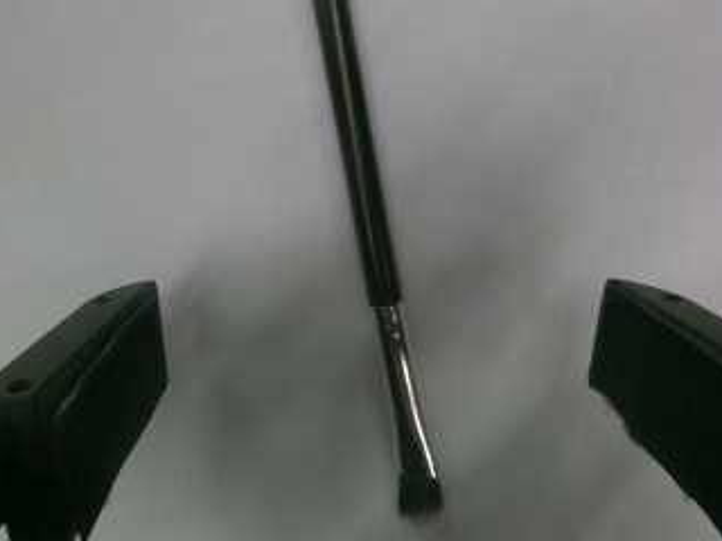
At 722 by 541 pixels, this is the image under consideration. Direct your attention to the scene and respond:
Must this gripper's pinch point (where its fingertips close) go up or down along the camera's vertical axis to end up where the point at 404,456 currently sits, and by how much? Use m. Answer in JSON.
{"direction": "down", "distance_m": 0.037}

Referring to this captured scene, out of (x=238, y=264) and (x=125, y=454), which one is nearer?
(x=125, y=454)

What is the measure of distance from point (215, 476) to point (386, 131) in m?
0.090

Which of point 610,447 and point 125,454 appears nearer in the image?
point 125,454

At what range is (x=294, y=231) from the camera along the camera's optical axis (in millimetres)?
109

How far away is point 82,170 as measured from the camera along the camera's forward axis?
0.339ft

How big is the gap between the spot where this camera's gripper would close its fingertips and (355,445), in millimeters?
35

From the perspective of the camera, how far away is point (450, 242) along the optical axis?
0.113m

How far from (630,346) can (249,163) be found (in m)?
0.081

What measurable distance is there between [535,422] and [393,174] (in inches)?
2.69

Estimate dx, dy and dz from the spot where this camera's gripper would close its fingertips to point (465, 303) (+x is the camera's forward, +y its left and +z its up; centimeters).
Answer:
(0.1, -2.2, 0.0)

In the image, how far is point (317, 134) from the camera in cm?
10.7

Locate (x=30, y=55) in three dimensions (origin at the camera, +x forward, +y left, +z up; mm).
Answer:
(99, 70, 46)

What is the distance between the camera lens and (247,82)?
10.4 cm

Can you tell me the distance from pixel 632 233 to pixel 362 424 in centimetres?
7.7

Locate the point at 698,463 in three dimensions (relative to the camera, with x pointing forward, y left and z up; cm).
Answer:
(7.4, -4.9, -2.8)

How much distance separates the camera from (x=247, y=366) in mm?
112

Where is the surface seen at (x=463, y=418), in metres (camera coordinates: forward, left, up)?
(0.119, -0.024, -0.035)

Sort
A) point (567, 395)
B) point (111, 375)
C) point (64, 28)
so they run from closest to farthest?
point (111, 375), point (64, 28), point (567, 395)

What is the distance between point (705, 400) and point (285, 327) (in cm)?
7.7

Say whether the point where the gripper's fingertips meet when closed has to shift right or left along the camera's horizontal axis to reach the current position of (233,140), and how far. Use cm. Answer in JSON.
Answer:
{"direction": "left", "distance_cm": 3.0}

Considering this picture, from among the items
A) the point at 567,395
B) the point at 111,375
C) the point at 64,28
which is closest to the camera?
the point at 111,375

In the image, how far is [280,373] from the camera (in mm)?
113

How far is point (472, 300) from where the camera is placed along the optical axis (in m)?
0.115

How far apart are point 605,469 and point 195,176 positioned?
0.120 metres

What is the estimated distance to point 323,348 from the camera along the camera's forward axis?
0.372 feet
